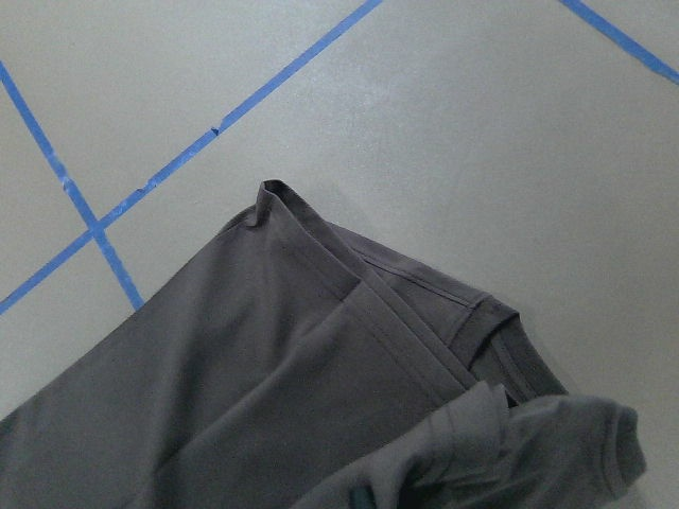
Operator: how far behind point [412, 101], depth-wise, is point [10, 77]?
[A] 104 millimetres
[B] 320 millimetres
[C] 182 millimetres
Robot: [A] 104 millimetres
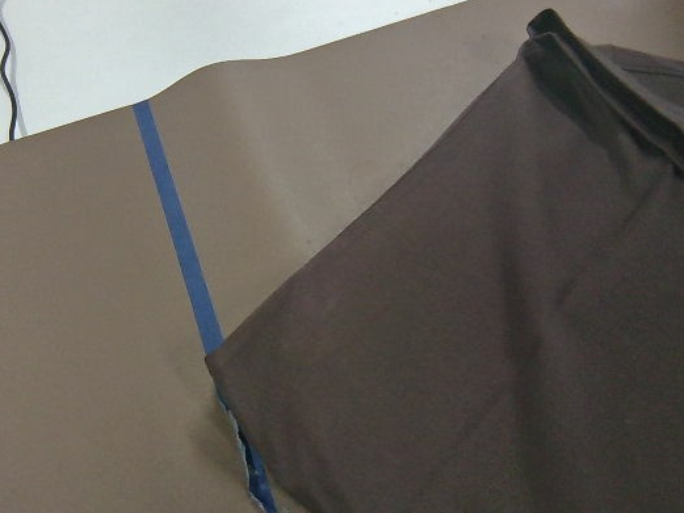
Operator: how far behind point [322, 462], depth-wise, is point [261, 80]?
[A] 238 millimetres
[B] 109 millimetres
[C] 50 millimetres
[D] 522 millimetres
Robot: [B] 109 millimetres
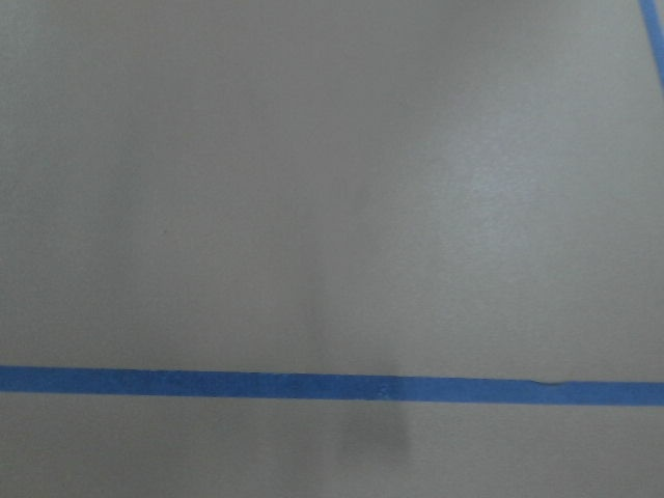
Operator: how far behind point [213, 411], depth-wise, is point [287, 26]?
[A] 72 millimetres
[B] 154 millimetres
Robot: [A] 72 millimetres
